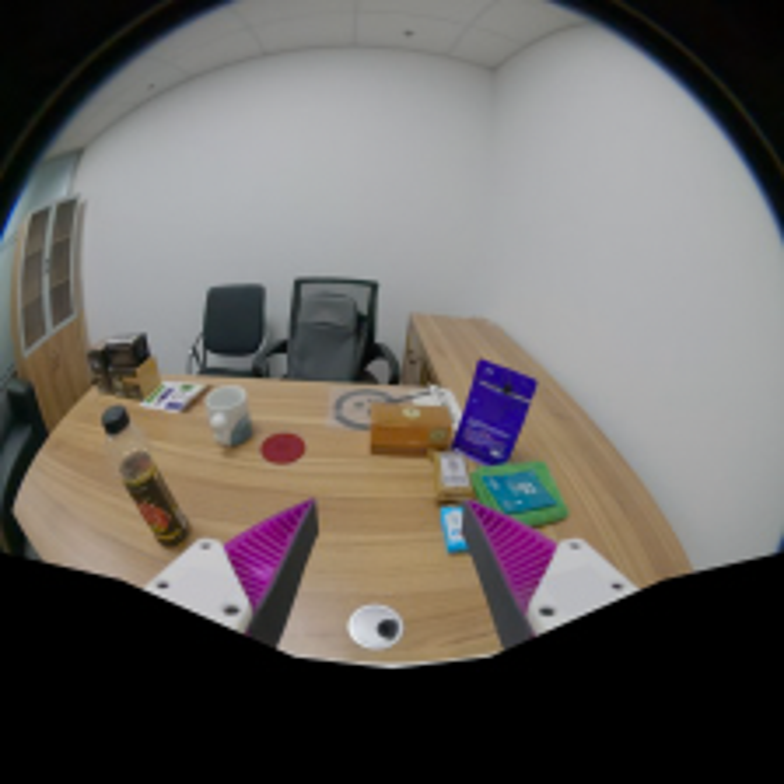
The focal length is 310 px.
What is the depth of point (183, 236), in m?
1.416
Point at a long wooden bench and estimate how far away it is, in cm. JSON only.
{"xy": [351, 526], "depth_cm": 43.4}
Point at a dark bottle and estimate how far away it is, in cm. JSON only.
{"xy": [148, 495], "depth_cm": 27.6}
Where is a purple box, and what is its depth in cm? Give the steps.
Position in the image: (498, 407)
Edges: (466, 405), (523, 424)
Size in pixels = sqrt((523 - 466)^2 + (424 - 405)^2) = 60 px
True size ≈ 11.7 cm
Depth = focal length * true size / size in pixels = 310 * 11.7 / 60 = 60.5 cm
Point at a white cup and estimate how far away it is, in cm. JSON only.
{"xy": [232, 418], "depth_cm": 51.7}
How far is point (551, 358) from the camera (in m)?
1.075
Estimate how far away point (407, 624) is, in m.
0.300
